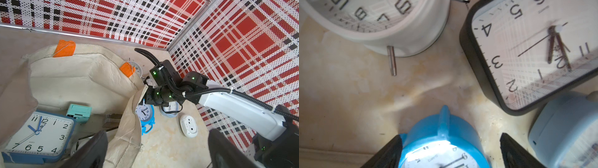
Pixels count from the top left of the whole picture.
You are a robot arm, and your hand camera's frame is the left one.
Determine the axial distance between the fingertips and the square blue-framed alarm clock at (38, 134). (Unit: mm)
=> Roughly 137 mm.
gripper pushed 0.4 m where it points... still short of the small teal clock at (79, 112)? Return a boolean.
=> False
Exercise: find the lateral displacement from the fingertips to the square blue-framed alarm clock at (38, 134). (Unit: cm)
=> Left: 30.0 cm.
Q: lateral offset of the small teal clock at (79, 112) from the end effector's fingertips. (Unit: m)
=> Left: 0.231 m.
